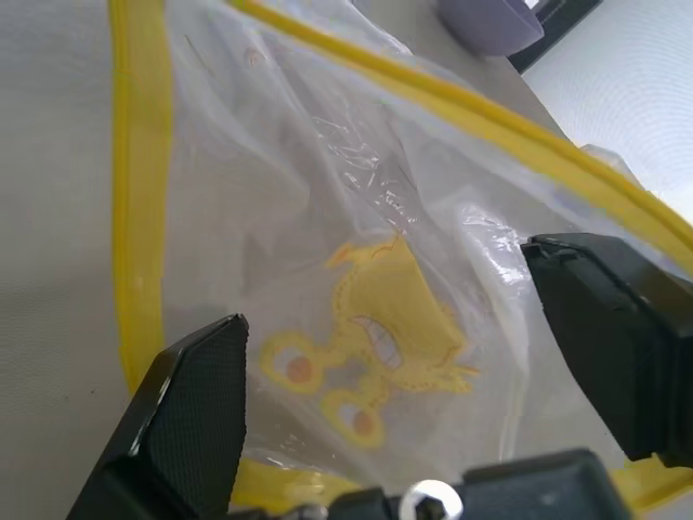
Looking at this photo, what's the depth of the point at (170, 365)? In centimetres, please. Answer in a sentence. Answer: The camera is separated from the point at (170, 365) by 7cm.
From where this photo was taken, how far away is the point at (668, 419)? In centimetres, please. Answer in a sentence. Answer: The point at (668, 419) appears at a camera distance of 6cm.
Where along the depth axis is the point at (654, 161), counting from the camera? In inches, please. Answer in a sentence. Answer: Along the camera's viewing axis, the point at (654, 161) is 27in out.
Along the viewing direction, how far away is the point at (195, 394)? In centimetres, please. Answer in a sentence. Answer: In this image, the depth of the point at (195, 394) is roughly 8cm.
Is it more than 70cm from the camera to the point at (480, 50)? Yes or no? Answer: No
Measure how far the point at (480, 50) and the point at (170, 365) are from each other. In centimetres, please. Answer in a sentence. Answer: The point at (480, 50) and the point at (170, 365) sit about 50cm from each other.
